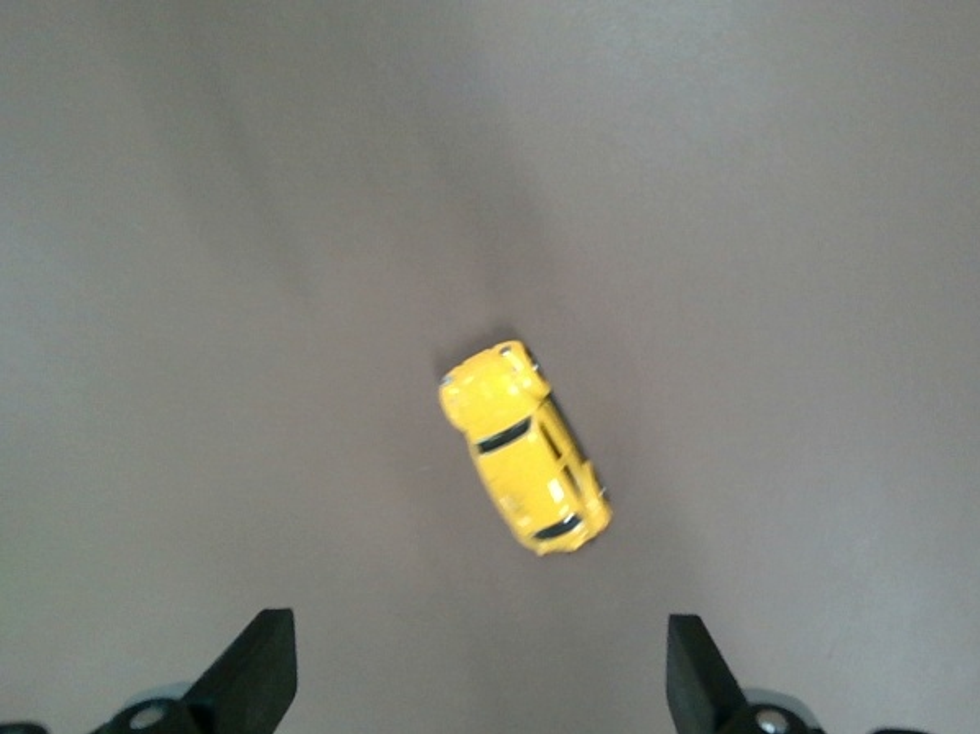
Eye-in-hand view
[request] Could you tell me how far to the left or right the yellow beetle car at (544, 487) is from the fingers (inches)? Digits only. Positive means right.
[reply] 0.7
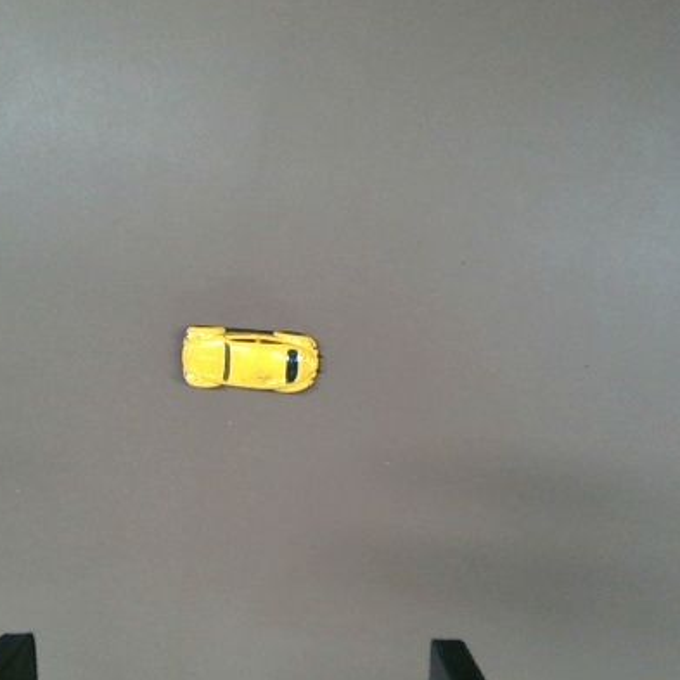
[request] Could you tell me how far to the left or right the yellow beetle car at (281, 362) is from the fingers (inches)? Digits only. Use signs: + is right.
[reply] 0.5
